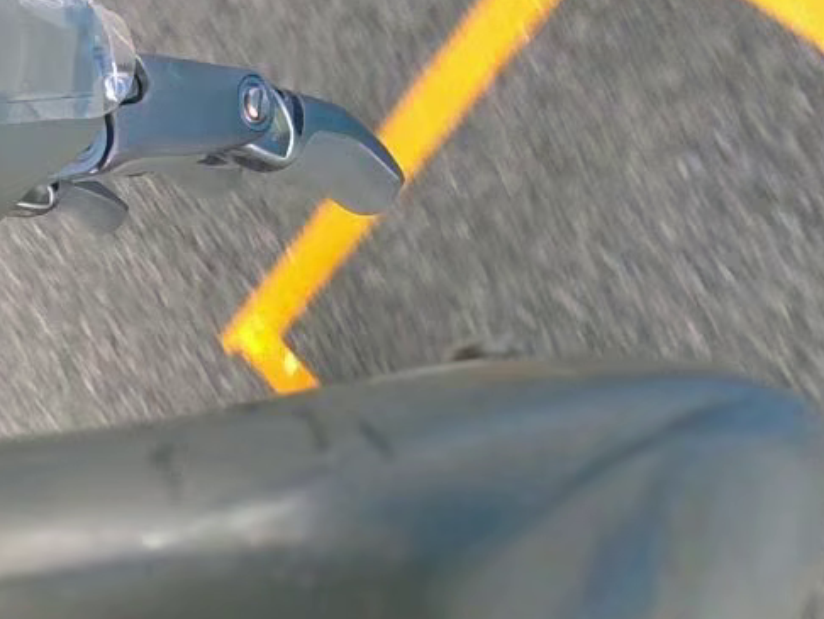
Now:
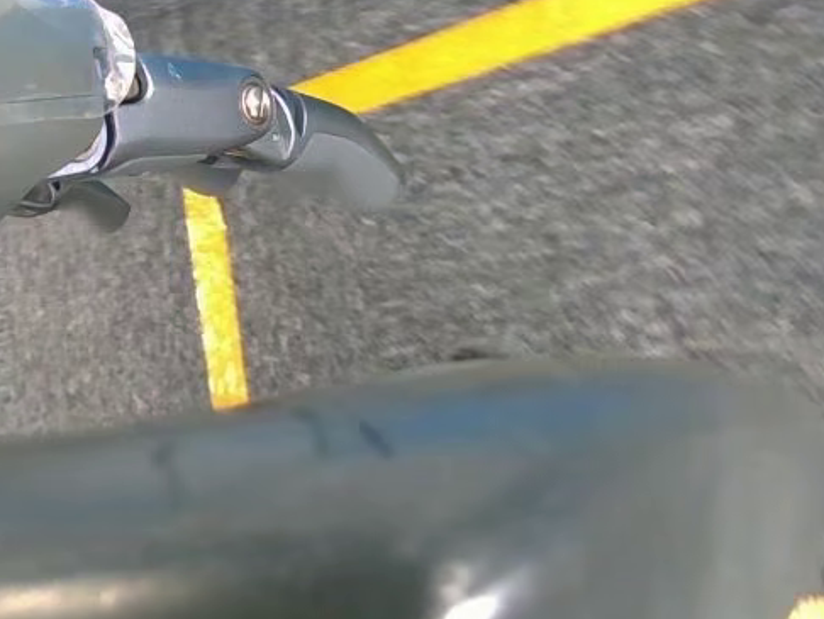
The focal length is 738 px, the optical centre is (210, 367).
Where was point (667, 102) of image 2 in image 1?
[536, 65]
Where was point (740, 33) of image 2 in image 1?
out of view
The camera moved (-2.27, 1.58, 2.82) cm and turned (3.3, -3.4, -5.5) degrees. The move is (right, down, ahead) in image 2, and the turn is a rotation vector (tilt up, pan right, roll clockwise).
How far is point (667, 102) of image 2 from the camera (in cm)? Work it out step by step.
In image 1: (536, 65)
Lens distortion: small
With the camera's turn undone = (536, 65) rotated by (-3.3, 3.4, 5.5) degrees = (608, 140)
Disparity in x = 608 - 667 = -59 px
Pixels from centre = 608 - 210 = 398 px
Depth = (focal length * move right - pixels from centre * move ahead) / disparity = (738 * (-2.27) - 398 * 2.82) / (-59) = (-1675.26 - 1122.36) / (-59) = -2797.62 / (-59) = 47.4 cm
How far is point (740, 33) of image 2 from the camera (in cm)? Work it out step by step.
In image 1: out of view, so can't triangulate
Depth by eye: about 44.5 cm
